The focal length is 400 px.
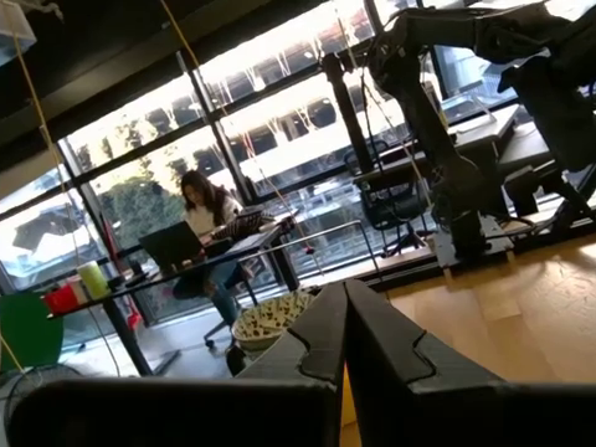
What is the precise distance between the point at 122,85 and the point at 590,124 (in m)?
3.535

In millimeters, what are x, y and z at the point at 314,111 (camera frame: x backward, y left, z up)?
(-3118, -131, 868)

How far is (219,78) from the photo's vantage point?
320.5cm

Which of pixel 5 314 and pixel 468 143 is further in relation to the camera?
pixel 5 314

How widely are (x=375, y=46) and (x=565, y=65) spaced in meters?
0.338

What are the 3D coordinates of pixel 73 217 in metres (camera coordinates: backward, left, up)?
(-3.713, 2.051, 0.050)

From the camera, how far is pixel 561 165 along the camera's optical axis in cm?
48.2

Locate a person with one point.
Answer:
(211, 224)

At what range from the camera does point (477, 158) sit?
3.577ft

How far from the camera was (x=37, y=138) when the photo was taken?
11.672 feet

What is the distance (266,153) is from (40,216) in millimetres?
2255

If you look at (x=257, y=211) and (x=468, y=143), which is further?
(x=257, y=211)

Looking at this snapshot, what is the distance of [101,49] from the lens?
313.3 centimetres

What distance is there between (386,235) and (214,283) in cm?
131.1

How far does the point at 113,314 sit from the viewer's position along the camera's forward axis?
2807 mm

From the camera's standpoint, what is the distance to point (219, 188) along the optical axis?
2.850 metres

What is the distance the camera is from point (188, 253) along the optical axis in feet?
7.528

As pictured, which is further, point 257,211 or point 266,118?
point 266,118
